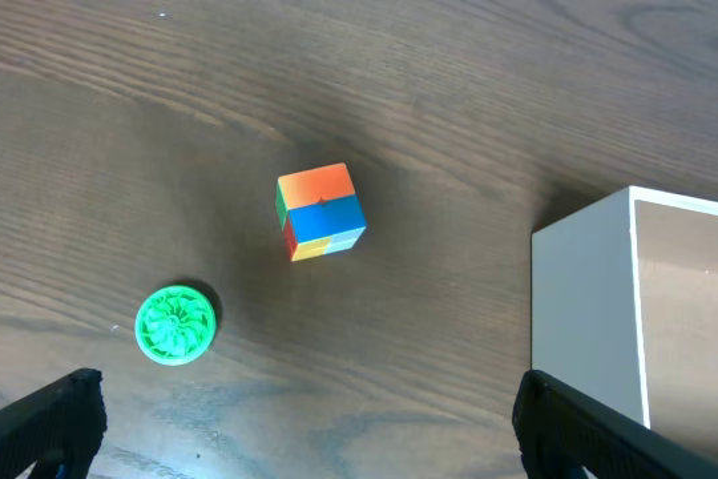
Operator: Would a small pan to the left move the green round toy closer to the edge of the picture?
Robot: no
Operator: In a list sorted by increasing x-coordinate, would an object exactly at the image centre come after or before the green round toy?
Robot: after
